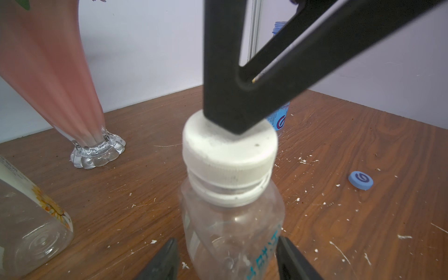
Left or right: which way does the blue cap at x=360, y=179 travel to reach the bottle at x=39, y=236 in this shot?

left

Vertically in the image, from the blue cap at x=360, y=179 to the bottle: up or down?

down

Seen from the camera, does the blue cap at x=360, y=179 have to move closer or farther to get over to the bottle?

closer

